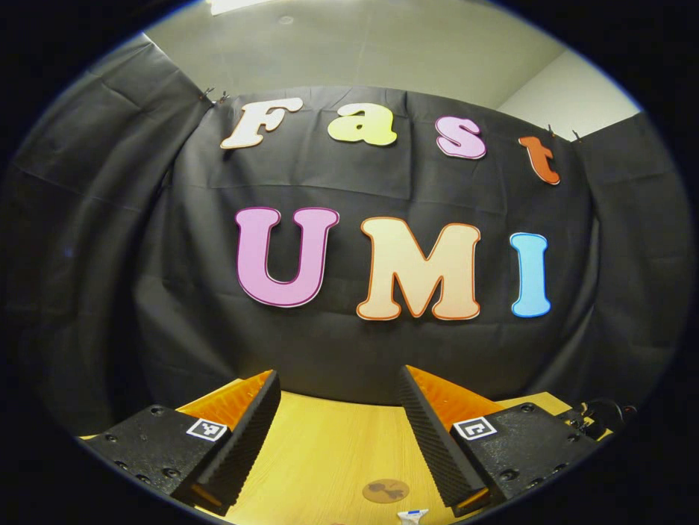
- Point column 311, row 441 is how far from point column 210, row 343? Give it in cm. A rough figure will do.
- 45 centimeters
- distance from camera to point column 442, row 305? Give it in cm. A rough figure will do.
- 58 centimeters
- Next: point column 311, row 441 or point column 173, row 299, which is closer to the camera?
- point column 311, row 441
